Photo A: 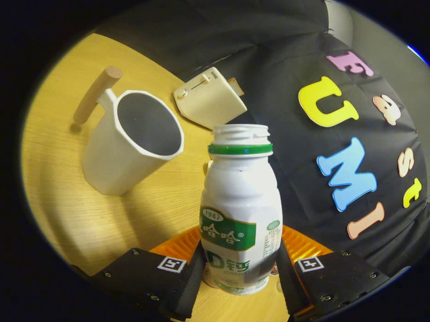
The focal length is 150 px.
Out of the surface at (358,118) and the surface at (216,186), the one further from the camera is the surface at (358,118).
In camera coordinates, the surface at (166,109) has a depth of 194mm.
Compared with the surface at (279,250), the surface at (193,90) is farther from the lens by 303mm.
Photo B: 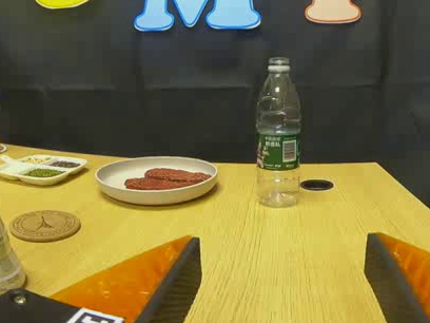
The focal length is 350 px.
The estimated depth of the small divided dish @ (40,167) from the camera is 618mm.
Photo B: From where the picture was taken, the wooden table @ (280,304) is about 251mm away.
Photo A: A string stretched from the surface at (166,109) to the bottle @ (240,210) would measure 185mm.
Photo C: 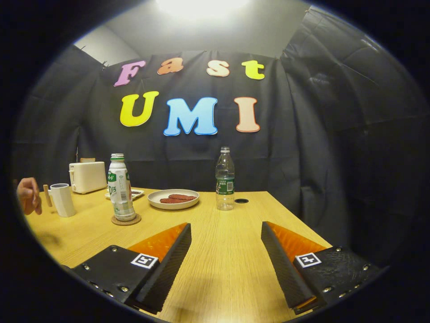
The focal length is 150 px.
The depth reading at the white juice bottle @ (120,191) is 312mm.
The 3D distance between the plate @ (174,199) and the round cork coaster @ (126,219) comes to 221mm.
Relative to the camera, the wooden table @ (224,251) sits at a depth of 220mm.
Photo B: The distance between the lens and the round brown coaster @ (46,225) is 397mm.
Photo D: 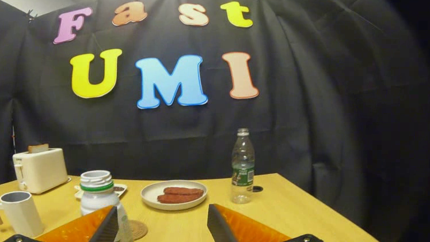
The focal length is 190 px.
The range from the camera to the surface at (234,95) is 966mm.
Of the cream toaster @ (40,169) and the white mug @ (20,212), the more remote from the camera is the cream toaster.
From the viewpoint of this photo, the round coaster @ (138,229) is 310mm away.
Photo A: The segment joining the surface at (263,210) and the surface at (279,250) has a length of 48mm.
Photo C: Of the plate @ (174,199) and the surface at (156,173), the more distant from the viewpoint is the surface at (156,173).
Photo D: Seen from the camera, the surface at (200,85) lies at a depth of 947mm.
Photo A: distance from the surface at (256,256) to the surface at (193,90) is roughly 439mm
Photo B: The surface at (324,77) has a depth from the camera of 843mm.
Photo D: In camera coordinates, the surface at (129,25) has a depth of 945mm.
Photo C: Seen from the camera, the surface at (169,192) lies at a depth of 607mm.
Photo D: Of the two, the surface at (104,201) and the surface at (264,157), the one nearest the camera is the surface at (104,201).
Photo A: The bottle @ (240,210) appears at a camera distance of 72mm.
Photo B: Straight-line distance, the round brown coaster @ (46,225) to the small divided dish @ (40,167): 265mm.
